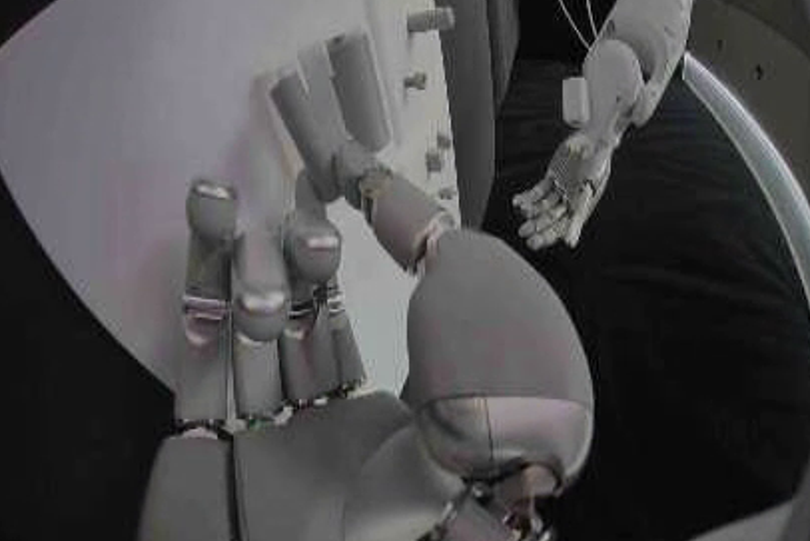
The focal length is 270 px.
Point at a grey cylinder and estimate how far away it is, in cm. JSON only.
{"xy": [356, 74], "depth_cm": 13.9}
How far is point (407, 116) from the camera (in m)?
0.24
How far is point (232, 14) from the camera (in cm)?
9.9
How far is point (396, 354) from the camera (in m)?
0.29
